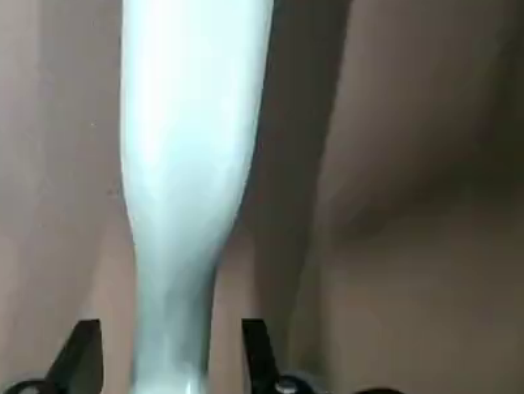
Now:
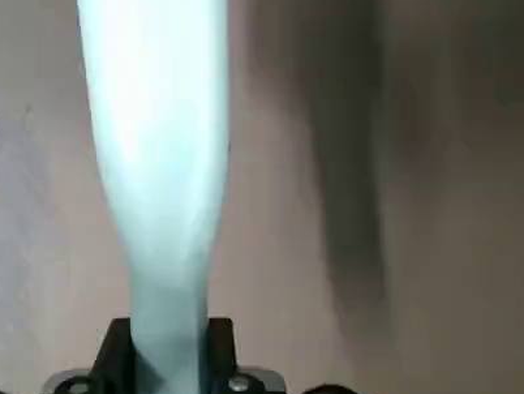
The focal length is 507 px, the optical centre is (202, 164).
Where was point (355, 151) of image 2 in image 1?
[336, 11]
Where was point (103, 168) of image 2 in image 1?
moved
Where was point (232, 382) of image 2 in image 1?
on the gripper
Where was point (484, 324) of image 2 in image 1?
[419, 294]
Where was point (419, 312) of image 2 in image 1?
[346, 258]
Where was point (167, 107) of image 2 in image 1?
moved
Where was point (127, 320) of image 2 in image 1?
on the gripper
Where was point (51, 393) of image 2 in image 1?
on the gripper
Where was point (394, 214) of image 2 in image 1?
[358, 117]
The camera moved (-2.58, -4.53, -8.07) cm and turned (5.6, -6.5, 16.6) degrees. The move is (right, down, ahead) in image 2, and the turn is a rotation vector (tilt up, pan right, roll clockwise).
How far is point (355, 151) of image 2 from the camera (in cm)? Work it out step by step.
In image 1: (336, 11)
Lens distortion: small
Without the rotation = (336, 11) rotated by (-5.6, 6.5, -16.6) degrees = (351, 19)
Disparity in y = 19 - 151 = -132 px
Pixels from centre = 19 - 164 = -145 px
Depth = (focal length · move down - pixels from centre · move ahead) / disparity = (507 · (-4.53) - (-145) · (-8.07)) / (-132) = (-2296.71 - 1170.15) / (-132) = -3466.86 / (-132) = 26.3 cm
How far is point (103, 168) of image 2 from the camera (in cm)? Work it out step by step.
In image 1: it moved, so can't triangulate
Depth ≈ 12.4 cm
